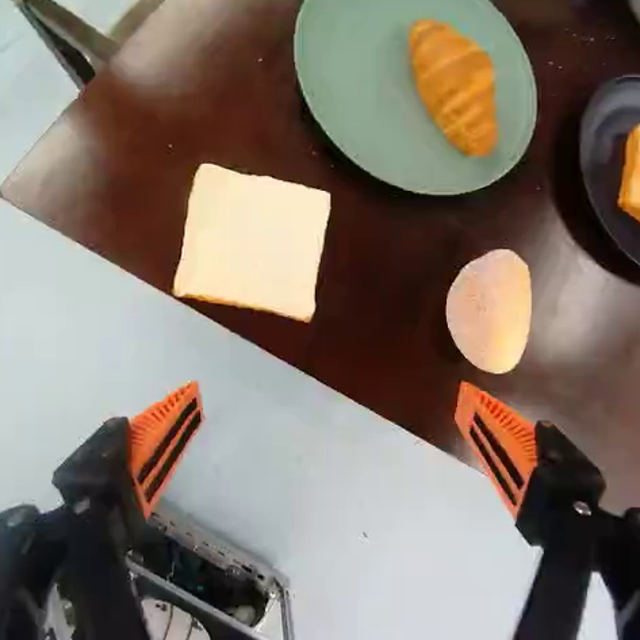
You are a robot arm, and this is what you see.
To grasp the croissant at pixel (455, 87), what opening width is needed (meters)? 0.068 m
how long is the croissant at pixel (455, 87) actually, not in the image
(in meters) 0.114 m
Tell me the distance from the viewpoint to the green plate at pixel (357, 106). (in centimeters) 30.4 cm
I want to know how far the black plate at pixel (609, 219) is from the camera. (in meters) 0.346 m
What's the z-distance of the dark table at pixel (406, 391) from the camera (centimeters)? 29.2 cm
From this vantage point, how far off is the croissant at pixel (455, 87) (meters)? 0.289 m
